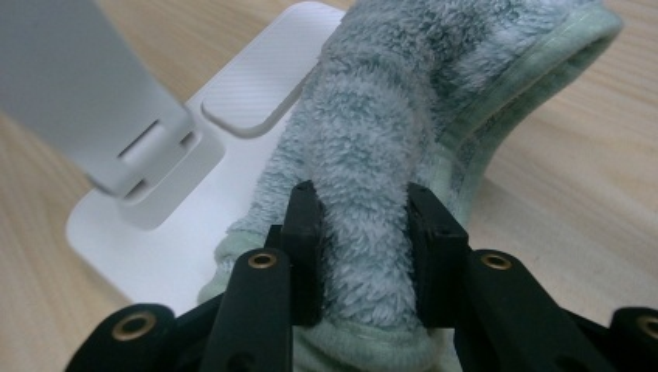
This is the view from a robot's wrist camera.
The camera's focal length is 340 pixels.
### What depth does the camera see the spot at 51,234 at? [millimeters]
Approximately 152 millimeters.

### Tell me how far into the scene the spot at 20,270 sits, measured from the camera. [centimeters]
Approximately 14.5 centimeters.

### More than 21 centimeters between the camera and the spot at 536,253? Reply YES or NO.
NO.

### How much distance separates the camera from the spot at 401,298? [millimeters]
Approximately 75 millimeters.

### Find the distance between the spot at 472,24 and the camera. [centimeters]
Approximately 9.0 centimeters.

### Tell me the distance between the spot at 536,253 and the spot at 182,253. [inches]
Approximately 5.6 inches.

